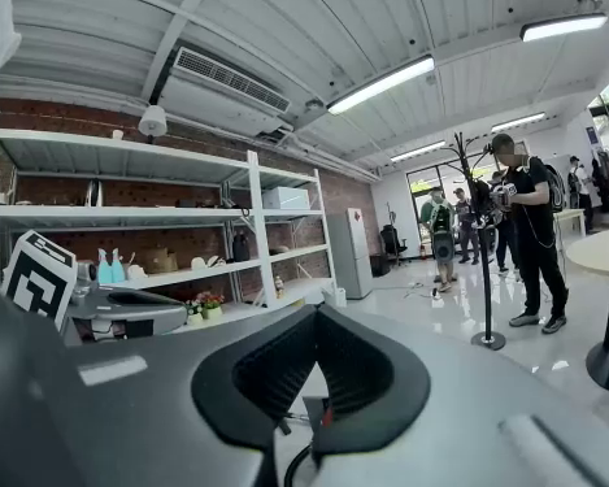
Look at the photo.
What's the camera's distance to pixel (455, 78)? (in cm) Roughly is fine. 159
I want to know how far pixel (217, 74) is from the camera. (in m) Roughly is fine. 1.25
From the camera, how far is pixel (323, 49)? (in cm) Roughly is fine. 134
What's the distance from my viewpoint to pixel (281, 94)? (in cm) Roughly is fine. 193
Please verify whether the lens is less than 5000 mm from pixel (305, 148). Yes
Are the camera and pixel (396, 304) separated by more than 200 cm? Yes
